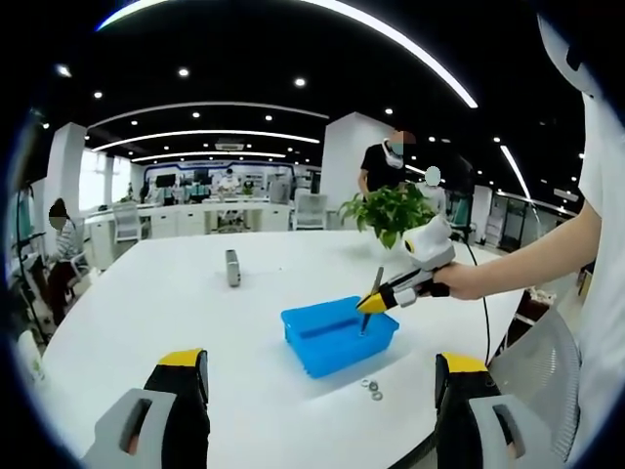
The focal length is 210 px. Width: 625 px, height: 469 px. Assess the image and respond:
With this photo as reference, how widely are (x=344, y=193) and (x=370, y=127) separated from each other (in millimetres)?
1230

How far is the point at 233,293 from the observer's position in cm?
46.4

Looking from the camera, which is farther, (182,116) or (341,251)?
(182,116)

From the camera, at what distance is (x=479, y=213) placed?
4434 mm

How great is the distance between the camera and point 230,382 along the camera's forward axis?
0.739 feet

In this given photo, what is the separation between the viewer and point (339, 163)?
3.172 m

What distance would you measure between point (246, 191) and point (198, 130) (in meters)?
2.134

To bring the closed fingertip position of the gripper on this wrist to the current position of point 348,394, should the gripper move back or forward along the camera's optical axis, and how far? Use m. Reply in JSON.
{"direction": "forward", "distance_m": 0.118}

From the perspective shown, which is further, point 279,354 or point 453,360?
point 279,354

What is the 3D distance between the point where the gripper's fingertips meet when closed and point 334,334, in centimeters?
25.8

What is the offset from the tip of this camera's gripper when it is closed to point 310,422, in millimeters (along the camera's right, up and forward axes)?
(-21, -141, 70)

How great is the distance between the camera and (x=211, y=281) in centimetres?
50.2

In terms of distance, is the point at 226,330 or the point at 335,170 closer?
the point at 226,330

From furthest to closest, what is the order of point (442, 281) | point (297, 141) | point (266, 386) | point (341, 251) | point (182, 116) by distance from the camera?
point (297, 141) > point (182, 116) > point (341, 251) > point (442, 281) > point (266, 386)

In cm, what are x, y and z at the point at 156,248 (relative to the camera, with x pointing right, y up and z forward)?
(-74.8, 2.9, 69.4)

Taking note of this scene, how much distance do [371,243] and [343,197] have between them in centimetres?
221.4

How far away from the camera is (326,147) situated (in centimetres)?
349.3

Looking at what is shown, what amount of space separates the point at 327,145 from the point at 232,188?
2.821 m

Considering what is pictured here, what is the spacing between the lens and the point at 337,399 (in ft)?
0.737

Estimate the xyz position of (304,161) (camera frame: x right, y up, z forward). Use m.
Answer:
(-0.558, 2.561, 5.223)

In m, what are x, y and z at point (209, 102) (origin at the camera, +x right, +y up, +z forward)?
(-1.978, 2.631, 2.388)

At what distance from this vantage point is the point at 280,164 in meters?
5.171

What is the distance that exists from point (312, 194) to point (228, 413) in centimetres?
294.9

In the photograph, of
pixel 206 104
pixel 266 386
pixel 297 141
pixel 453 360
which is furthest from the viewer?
pixel 297 141

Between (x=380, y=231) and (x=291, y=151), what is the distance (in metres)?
5.199

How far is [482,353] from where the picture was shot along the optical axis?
29.0 centimetres

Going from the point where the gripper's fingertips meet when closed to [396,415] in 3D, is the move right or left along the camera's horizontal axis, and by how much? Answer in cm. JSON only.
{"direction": "right", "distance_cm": 9.0}
